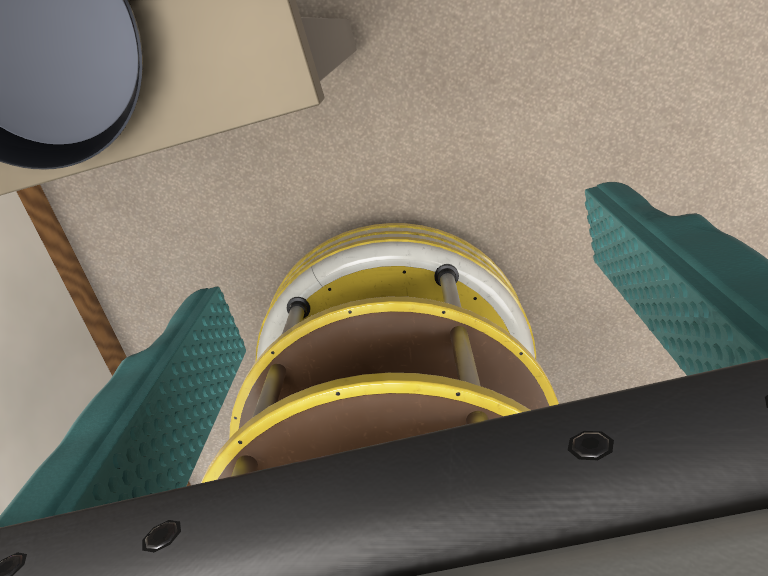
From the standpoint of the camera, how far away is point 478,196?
133.3cm

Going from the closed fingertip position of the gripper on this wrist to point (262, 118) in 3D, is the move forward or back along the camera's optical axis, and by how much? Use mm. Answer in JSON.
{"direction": "forward", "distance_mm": 306}

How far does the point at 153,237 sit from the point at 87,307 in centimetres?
22.2

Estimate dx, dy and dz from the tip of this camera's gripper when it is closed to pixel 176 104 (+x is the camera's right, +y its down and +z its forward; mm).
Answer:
(-171, -142, 302)

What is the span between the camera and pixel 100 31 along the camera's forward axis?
0.462 metres

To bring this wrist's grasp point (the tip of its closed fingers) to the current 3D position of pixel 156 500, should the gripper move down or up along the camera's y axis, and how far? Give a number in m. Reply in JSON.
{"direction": "down", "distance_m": 0.031}

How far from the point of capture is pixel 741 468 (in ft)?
0.190

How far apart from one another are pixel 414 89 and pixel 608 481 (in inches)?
49.54

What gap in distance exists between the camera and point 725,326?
0.099 meters

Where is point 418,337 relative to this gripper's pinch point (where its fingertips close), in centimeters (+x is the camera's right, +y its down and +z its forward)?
(4.8, 8.3, 78.7)

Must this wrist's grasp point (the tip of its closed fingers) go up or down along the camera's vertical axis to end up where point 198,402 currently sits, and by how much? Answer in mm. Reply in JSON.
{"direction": "down", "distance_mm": 33}

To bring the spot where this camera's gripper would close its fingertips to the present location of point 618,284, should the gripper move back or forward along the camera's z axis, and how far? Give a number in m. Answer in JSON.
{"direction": "back", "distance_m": 0.026}

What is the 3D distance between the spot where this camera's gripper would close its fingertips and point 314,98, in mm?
338

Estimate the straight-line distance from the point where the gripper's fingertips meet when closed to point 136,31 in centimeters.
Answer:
35.5

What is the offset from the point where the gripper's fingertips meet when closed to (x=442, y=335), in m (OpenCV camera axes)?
(0.086, 0.079, 0.785)

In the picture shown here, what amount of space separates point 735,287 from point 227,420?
5.177 ft

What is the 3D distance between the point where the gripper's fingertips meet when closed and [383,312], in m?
0.772

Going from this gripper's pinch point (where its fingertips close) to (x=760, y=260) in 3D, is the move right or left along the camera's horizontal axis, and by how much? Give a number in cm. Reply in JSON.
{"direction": "right", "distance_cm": 6.2}

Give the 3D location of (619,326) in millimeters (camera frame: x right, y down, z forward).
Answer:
(558, 91, 1454)

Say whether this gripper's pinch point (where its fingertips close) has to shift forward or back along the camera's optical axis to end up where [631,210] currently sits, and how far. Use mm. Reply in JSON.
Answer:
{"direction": "back", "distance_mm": 37}
